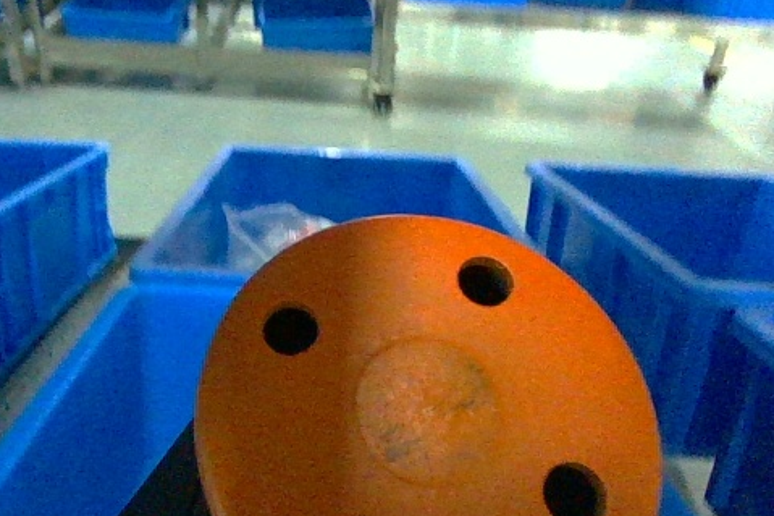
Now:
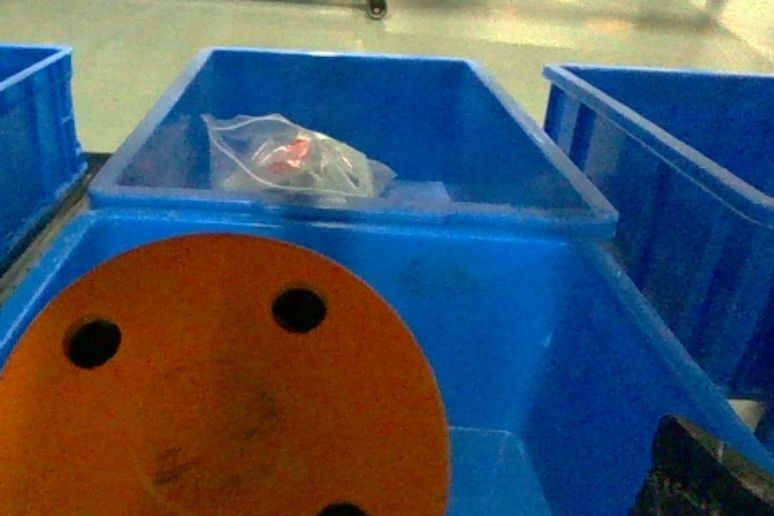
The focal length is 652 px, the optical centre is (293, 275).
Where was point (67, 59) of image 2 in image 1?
[104, 155]
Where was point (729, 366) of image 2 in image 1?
[682, 428]
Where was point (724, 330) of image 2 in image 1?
[675, 396]
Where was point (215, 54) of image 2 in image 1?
[235, 150]
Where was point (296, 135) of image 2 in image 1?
[304, 221]
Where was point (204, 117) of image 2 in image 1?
[223, 206]
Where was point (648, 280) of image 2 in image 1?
hidden
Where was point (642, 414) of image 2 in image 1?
hidden
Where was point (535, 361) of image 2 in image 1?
hidden
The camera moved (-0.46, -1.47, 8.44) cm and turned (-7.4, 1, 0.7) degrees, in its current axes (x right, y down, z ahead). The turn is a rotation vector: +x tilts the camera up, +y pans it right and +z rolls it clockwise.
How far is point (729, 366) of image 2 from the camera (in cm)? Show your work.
In image 1: (682, 428)
Lens distortion: small
Corrected for the turn = (682, 428) rotated by (7.4, -1, -0.7) degrees = (660, 336)
Disparity in x = 660 - 729 = -69 px
Pixels from centre = 660 - 293 = 367 px
Depth = (focal length × move right - pixels from centre × move ahead) / disparity = (652 × (-0.46) - 367 × 8.44) / (-69) = (-299.92 - 3097.48) / (-69) = -3397.4 / (-69) = 49.2 cm
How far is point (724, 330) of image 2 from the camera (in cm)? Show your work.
In image 1: (675, 396)
Lens distortion: small
Corrected for the turn = (675, 396) rotated by (7.4, -1, -0.7) degrees = (655, 305)
Disparity in x = 655 - 724 = -69 px
Pixels from centre = 655 - 293 = 362 px
Depth = (focal length × move right - pixels from centre × move ahead) / disparity = (652 × (-0.46) - 362 × 8.44) / (-69) = (-299.92 - 3055.28) / (-69) = -3355.2 / (-69) = 48.6 cm
